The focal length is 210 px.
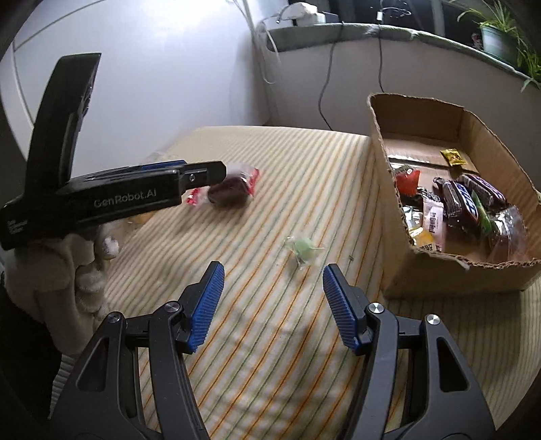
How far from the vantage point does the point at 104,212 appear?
0.246ft

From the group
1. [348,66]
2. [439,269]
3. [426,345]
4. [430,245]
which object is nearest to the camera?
[426,345]

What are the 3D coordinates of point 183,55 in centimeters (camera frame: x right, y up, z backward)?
(-19.8, 35.4, -33.6)

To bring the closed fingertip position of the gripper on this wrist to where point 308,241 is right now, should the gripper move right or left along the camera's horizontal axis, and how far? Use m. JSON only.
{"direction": "right", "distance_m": 0.028}

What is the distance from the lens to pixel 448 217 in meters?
0.127

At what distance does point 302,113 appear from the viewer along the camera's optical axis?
59.0 cm

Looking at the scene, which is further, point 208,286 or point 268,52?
point 268,52

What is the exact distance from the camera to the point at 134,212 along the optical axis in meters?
0.087

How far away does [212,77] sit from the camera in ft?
1.409

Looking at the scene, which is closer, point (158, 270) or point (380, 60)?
point (158, 270)

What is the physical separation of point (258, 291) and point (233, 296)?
2.0 centimetres

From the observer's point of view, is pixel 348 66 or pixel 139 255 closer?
pixel 139 255

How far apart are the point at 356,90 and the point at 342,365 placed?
1.909ft

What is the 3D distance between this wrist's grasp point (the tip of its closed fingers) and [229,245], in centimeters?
6.6

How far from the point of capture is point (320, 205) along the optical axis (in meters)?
0.193

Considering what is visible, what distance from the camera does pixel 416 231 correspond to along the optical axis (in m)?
0.127

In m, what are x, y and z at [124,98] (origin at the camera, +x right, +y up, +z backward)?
(-0.274, 0.213, -0.270)

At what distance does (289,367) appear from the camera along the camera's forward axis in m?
0.104

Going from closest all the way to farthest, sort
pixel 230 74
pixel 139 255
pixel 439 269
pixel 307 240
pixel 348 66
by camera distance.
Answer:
pixel 439 269 → pixel 307 240 → pixel 139 255 → pixel 348 66 → pixel 230 74

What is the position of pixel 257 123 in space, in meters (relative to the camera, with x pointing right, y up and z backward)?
(-0.048, 0.295, -0.636)

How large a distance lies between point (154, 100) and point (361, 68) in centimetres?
49.7

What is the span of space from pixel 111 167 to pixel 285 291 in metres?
0.372

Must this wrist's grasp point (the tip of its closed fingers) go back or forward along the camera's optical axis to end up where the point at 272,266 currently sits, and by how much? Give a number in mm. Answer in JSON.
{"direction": "forward", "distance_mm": 30}

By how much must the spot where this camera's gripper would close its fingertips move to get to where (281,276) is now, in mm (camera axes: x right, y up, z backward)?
(6, -11, -22)

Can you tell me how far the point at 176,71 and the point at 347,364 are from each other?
0.535 metres

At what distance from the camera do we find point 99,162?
27.0 centimetres

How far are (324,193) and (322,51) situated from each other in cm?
47.4
